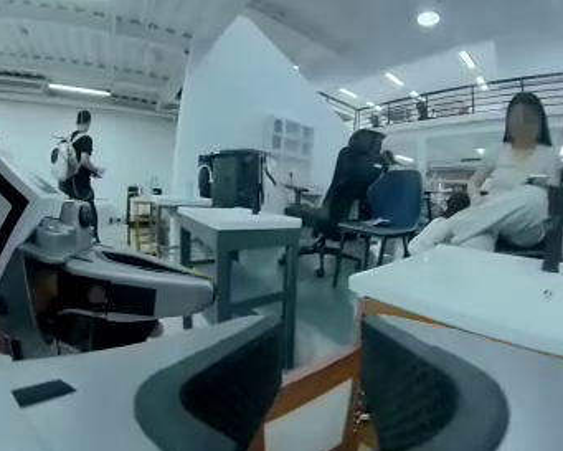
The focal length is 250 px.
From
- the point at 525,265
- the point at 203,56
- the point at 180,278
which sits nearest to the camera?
the point at 180,278

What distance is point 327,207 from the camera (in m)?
1.748

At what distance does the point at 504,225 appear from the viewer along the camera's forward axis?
2.188ft

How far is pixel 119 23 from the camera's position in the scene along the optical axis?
228.8 centimetres

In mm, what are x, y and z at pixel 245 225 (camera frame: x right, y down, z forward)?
(-146, 1, 1006)

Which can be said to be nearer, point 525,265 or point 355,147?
point 525,265

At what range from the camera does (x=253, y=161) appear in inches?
106.16

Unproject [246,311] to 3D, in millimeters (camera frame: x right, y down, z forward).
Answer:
(-149, 360, 1043)

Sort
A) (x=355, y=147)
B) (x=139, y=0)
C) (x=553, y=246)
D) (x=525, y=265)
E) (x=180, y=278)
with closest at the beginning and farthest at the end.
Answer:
1. (x=180, y=278)
2. (x=553, y=246)
3. (x=525, y=265)
4. (x=355, y=147)
5. (x=139, y=0)

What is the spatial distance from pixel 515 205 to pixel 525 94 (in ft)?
2.250

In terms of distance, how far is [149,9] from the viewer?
2.144 metres

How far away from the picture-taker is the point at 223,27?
2.325 m

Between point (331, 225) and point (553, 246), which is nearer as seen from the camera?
point (553, 246)

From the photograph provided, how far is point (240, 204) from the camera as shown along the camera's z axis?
268.7 centimetres

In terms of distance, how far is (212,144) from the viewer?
3.064m

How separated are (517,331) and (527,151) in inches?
45.53

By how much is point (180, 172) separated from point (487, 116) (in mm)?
5885

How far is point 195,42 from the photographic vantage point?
269.7 centimetres

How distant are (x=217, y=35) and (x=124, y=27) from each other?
49.14 inches

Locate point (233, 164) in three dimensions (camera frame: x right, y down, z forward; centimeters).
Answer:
(-53.7, -65.9, 267.9)

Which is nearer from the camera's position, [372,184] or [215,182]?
[372,184]

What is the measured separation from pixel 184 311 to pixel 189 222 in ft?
3.859

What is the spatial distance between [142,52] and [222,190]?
274.6cm
